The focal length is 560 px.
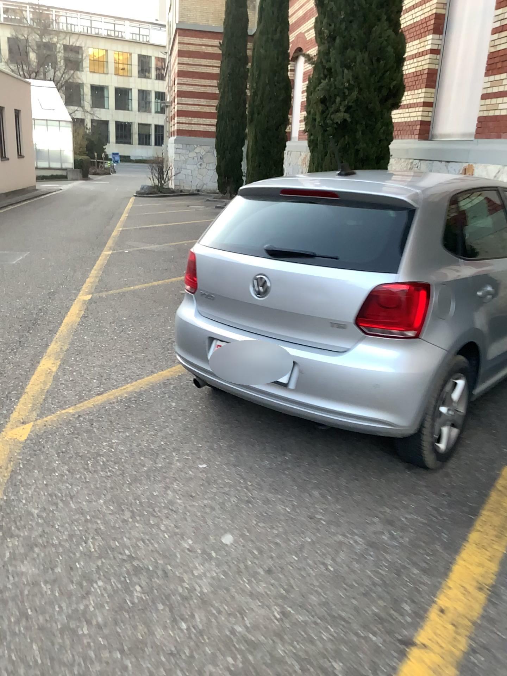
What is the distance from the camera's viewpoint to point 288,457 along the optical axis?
117 inches

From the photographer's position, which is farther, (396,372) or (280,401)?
(280,401)

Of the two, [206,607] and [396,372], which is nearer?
[206,607]

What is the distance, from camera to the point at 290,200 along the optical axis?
287cm

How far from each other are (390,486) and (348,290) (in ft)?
3.30

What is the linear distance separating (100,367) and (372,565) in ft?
8.27

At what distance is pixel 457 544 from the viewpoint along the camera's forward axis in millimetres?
2301

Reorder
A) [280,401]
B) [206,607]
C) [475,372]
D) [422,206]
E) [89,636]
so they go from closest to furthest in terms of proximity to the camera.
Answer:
[89,636] < [206,607] < [422,206] < [280,401] < [475,372]

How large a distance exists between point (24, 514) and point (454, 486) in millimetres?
2009

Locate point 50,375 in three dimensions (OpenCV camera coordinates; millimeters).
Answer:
(-1400, 307, 3883)

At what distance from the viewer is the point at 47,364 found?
12.9 feet

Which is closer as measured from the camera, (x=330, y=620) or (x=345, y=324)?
(x=330, y=620)

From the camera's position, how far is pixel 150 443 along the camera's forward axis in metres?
3.07

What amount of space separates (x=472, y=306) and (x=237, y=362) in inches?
45.6

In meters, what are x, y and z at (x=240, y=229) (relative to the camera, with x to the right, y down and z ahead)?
(-0.06, -0.53, 2.96)

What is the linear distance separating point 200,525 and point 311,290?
3.72 feet

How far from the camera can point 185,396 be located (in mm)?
3664

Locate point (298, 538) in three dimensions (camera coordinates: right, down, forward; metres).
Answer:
(0.19, 0.86, 2.31)

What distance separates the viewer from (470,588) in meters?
2.06

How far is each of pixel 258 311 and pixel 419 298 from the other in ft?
2.57

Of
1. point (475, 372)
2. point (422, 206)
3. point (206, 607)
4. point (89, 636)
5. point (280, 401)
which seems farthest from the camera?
point (475, 372)

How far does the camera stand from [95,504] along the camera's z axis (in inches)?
99.1

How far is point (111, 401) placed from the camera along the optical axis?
11.6 feet
